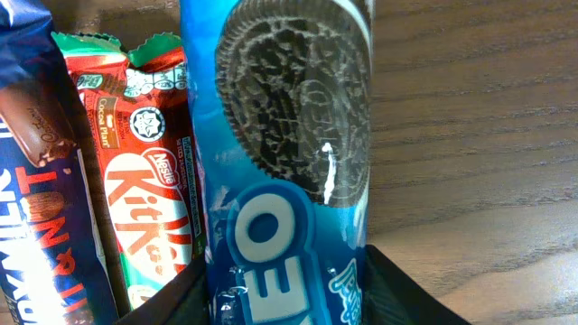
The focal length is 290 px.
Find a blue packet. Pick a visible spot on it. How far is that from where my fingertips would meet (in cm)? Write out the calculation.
Where the fingertips would meet: at (285, 268), depth ≈ 9.5 cm
Blue packet: at (280, 52), depth ≈ 5.9 cm
Forward = object depth - fingertip depth = 5.9 - 9.5 = -3.6 cm
Right of the fingertips ≈ -0.1 cm
Down from the fingertips ≈ -5.7 cm
Straight-line distance = sqrt(forward^2 + right^2 + down^2) = sqrt((-3.6)^2 + (-0.1)^2 + (-5.7)^2) = 6.7 cm
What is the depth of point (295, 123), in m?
0.06
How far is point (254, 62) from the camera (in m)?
0.06
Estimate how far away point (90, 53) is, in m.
0.08
